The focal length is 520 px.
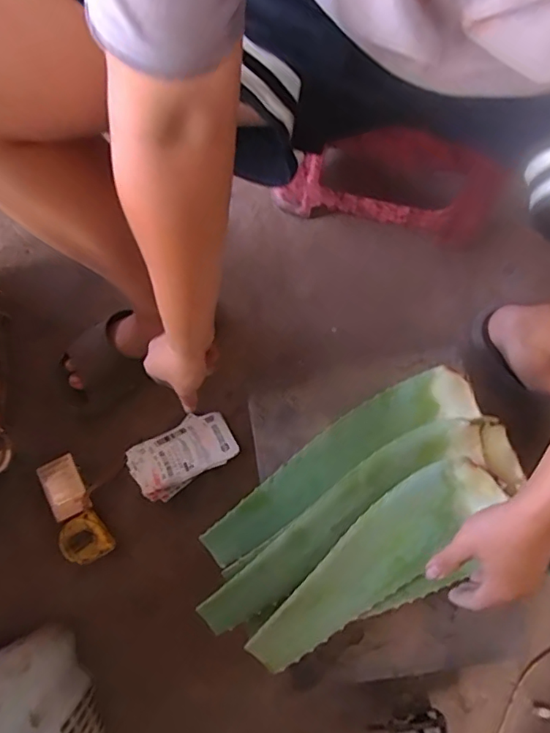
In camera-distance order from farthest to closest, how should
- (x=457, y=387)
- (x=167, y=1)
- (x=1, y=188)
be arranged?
(x=457, y=387), (x=1, y=188), (x=167, y=1)

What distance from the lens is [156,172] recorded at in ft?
1.244

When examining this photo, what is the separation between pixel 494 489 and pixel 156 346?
423 mm

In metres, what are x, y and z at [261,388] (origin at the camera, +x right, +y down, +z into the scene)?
(-0.019, 0.032, 0.742)

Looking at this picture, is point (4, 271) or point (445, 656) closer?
point (445, 656)

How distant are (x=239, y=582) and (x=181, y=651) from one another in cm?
20.5

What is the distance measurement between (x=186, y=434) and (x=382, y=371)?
310mm

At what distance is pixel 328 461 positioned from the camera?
26.26 inches

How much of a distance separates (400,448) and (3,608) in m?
0.667

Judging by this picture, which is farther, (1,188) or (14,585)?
(14,585)

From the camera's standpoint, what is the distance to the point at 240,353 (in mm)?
844

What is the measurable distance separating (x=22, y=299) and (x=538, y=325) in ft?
2.591

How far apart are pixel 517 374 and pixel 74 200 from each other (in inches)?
24.40

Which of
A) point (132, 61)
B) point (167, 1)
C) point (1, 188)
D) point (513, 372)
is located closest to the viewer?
point (167, 1)

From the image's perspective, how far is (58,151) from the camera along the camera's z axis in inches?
18.84

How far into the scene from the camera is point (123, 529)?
2.572ft

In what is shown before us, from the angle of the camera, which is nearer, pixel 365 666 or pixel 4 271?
pixel 365 666

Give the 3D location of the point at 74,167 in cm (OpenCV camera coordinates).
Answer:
(-19.4, -19.3, 50.1)

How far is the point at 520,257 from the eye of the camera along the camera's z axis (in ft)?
2.399

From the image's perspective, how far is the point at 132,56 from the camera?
0.299 metres

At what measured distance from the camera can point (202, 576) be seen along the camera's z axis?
772 mm

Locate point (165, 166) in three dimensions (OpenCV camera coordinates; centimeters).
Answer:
(-8.0, -14.6, 37.8)

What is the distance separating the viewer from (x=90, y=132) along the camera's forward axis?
475 mm
